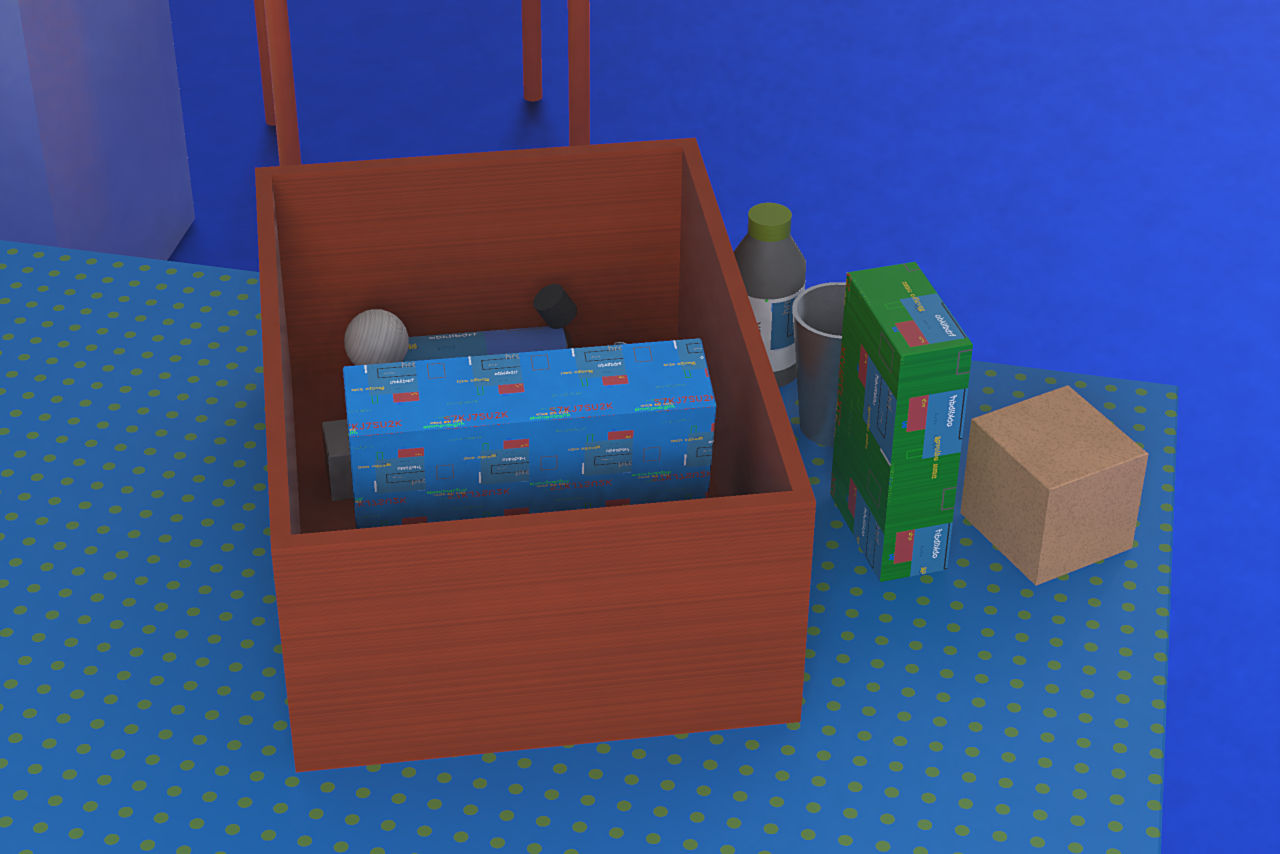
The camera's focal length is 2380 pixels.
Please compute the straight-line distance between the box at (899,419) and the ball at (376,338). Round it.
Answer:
~0.4 meters
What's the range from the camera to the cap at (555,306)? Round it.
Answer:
~1.6 meters
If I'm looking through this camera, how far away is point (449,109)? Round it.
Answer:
~3.5 meters
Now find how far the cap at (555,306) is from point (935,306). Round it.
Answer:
~0.3 meters
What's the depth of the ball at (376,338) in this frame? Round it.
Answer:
~1.6 meters
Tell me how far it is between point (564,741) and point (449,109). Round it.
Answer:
~2.2 meters
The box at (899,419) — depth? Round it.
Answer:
~1.4 meters
